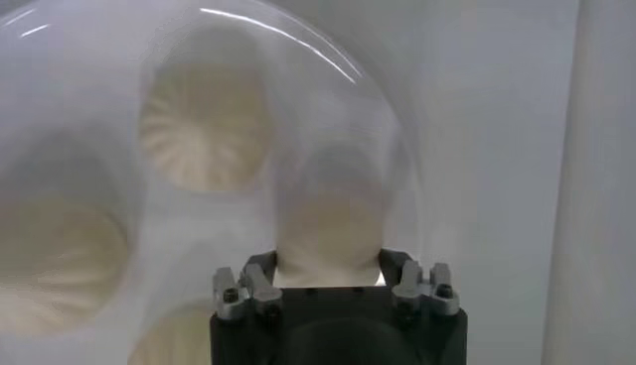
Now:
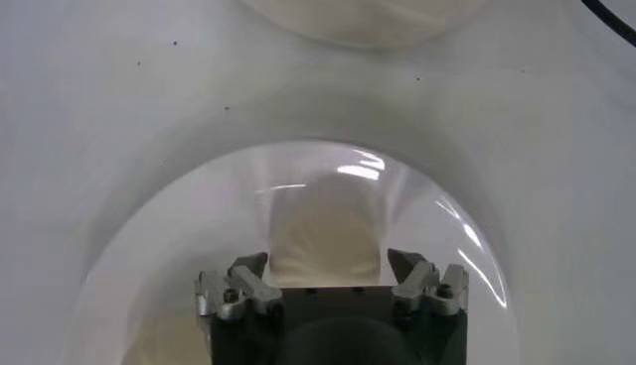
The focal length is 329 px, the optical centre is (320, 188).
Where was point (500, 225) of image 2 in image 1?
[412, 98]
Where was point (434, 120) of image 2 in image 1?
out of view
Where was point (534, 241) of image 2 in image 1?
[448, 115]
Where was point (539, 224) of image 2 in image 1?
[453, 97]
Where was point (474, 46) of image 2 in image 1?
out of view
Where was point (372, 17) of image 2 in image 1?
out of view
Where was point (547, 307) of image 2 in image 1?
[461, 185]
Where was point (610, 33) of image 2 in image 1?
out of view
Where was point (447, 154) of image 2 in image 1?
[352, 16]
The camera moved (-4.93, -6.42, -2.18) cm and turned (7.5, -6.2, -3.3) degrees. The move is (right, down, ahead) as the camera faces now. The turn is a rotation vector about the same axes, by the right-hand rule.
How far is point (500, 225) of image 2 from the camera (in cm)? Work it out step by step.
In image 1: (412, 98)
Lens distortion: small
Without the rotation = (412, 98) rotated by (-7.5, 6.2, 3.3) degrees = (453, 147)
Parallax in y = 147 - 225 = -78 px
Pixels from centre = 147 - 188 = -41 px
Depth = (focal length * move down - pixels from centre * move ahead) / parallax = (329 * (-6.42) - (-41) * (-2.18)) / (-78) = (-2112.18 - 89.38) / (-78) = -2201.56 / (-78) = 28.2 cm
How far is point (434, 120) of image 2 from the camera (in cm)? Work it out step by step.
In image 1: out of view, so can't triangulate
Depth ~ 27.2 cm
